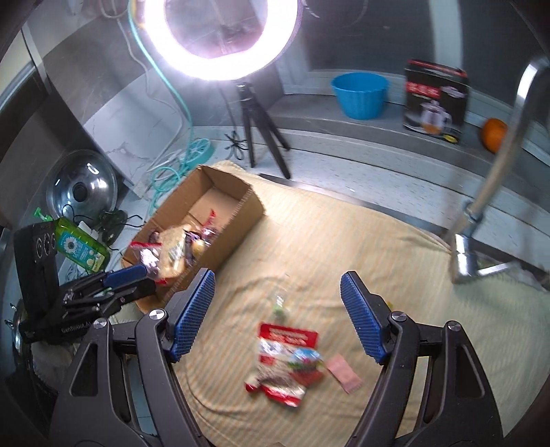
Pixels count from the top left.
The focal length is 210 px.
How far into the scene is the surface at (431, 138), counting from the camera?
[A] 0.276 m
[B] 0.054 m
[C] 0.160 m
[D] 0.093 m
A
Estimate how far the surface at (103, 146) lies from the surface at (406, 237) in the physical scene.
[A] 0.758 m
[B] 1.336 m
A
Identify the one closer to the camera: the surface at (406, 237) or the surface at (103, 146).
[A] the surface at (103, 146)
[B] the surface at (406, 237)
B
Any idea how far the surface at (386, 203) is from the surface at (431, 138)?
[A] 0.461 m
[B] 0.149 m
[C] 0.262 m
B
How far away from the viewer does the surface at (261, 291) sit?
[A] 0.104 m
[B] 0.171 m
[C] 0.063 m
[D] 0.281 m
D
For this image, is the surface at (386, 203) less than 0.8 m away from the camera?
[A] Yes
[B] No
A
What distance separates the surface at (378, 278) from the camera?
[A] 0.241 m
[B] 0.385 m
A
